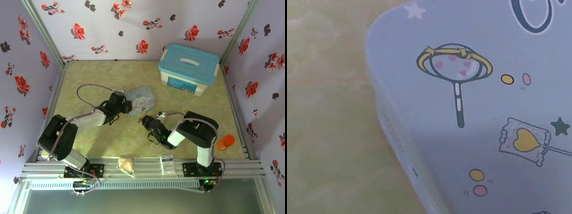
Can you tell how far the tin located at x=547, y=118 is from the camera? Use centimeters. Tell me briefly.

10.2cm.

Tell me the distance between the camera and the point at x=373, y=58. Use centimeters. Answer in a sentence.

It's about 10.1cm away.

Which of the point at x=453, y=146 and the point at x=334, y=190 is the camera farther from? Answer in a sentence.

The point at x=334, y=190 is deeper.

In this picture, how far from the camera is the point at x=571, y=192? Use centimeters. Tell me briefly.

9.6cm or so.

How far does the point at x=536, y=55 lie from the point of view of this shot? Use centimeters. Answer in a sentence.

The camera is 10.8cm from the point at x=536, y=55.

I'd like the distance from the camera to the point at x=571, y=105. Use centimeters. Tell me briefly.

About 10.4cm.

